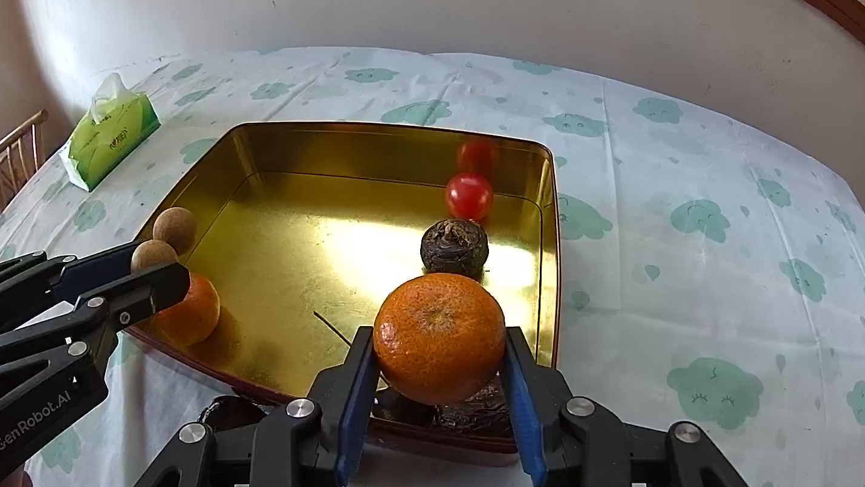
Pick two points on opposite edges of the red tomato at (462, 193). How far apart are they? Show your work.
True span ~ 2.9 cm
Opposite edges: (445, 191), (492, 199)
Span in the image = sqrt((492 - 445)**2 + (199 - 191)**2) = 48 px
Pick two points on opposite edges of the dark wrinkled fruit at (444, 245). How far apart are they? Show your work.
True span ~ 3.7 cm
Opposite edges: (421, 242), (488, 251)
Span in the image = sqrt((488 - 421)**2 + (251 - 242)**2) = 68 px
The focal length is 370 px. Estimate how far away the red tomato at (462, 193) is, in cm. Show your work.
Distance from the camera = focal length * true span / span in the image = 370 * 2.9 / 48 = 22.4 cm
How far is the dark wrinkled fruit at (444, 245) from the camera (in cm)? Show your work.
Distance from the camera = focal length * true span / span in the image = 370 * 3.7 / 68 = 20.1 cm
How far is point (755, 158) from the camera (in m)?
0.308
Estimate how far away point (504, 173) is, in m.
0.241
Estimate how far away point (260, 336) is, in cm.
18.7
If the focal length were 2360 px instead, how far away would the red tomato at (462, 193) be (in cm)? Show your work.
Distance from the camera = focal length * true span / span in the image = 2360 * 2.9 / 48 = 142.6 cm
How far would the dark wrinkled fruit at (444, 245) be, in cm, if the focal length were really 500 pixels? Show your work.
Distance from the camera = focal length * true span / span in the image = 500 * 3.7 / 68 = 27.2 cm
